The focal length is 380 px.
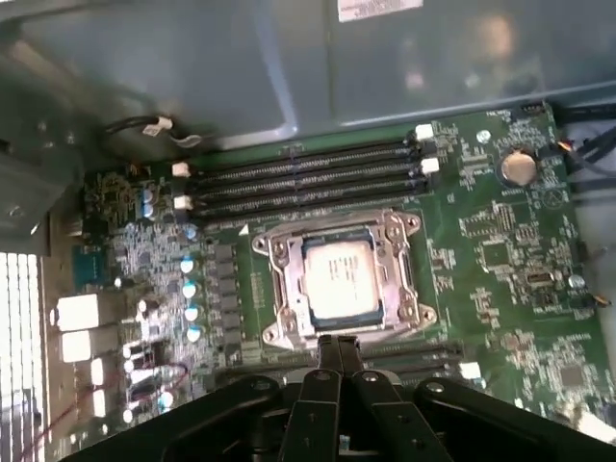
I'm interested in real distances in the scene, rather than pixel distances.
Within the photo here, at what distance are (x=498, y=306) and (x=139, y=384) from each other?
0.22 m

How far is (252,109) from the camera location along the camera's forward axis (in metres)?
0.20

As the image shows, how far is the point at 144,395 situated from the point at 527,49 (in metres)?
0.28

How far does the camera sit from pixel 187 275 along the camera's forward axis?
0.774ft

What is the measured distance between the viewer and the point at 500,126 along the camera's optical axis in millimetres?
231

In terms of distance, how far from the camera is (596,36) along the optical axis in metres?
0.17

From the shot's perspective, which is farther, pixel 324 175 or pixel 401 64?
pixel 324 175

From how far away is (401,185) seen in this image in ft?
0.76

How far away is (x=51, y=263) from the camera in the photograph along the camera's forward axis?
8.43 inches

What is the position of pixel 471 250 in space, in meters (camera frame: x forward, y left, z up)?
(0.225, -0.096, -0.009)

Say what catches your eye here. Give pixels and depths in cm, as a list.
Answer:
- cpu cover (280, 274): 22.7 cm
- green circuit board (500, 261): 22.3 cm

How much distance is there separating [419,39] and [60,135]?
176 millimetres

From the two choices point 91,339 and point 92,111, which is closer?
point 92,111

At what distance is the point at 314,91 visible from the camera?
18.7 cm

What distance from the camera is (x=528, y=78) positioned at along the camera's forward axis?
20.3 centimetres

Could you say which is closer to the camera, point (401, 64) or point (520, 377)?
point (401, 64)

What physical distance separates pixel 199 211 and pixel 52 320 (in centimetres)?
10.1

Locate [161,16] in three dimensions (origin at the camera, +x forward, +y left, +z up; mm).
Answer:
(129, 51, 75)
